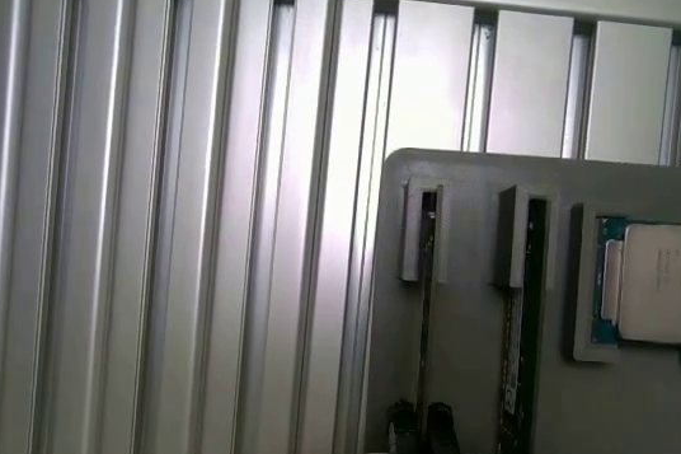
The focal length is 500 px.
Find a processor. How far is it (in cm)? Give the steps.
Pixel: (668, 282)
Edges: (663, 344), (670, 224)
Size in pixels = sqrt((670 - 663)^2 + (344 - 224)^2) = 120 px
True size ≈ 4.3 cm
Distance from the camera = focal length * true size / size in pixels = 500 * 4.3 / 120 = 17.9 cm
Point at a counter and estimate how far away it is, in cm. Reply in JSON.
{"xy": [164, 282], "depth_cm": 19.7}
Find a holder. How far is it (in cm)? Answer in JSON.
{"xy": [480, 206], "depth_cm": 18.9}
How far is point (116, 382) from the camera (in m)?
0.195
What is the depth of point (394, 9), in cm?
19.8
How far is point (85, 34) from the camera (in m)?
0.196
